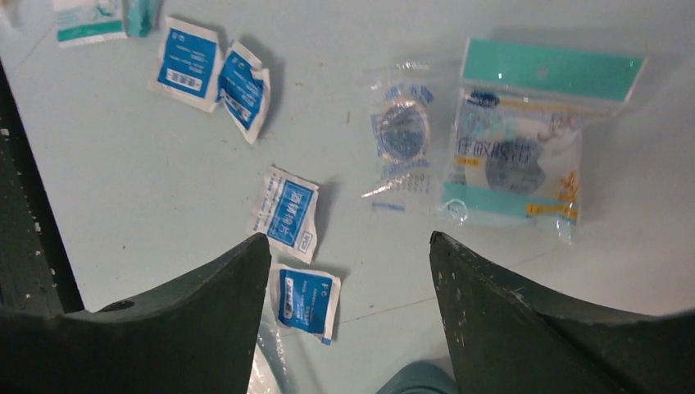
Query: How much distance lies between the white-blue packet seen at column 189, row 61 and the blue-white packet seen at column 305, row 289, point to point?
A) 17 cm
B) 25 cm
C) 36 cm
D) 54 cm
Result: A
Query: Can you tell how far the white-blue packet seen at column 189, row 61 is from the camera?
A) 12 cm
B) 23 cm
Result: B
Query: Can you estimate how wide the blue-white packet seen at column 305, row 289 actually is?
A) 3 cm
B) 4 cm
C) 2 cm
D) 6 cm
Result: B
Query: Camera-to-blue-white packet seen at column 305, row 289 range?
A) 36 cm
B) 14 cm
C) 23 cm
Result: C
